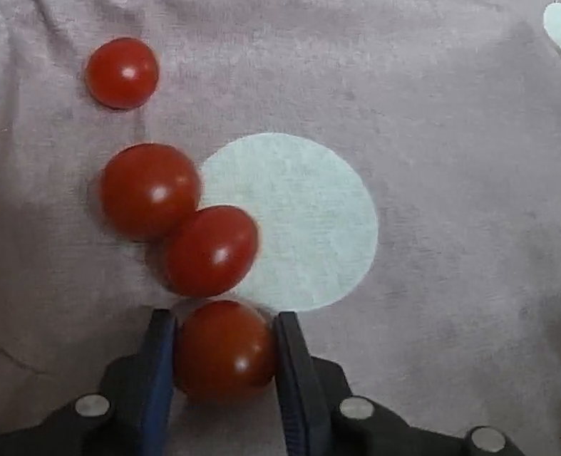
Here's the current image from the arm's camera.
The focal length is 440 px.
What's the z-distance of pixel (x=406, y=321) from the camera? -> about 14.3 cm
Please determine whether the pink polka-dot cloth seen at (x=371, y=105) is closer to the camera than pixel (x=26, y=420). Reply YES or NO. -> NO
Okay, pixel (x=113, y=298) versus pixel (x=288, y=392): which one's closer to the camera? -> pixel (x=288, y=392)
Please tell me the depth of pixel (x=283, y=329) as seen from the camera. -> about 11.3 cm
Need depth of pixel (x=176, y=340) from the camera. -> about 11.1 cm
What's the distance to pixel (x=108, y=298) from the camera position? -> about 12.5 cm
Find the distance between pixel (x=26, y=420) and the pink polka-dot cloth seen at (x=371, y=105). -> about 18.0 cm
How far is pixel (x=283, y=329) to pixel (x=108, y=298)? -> about 5.5 cm
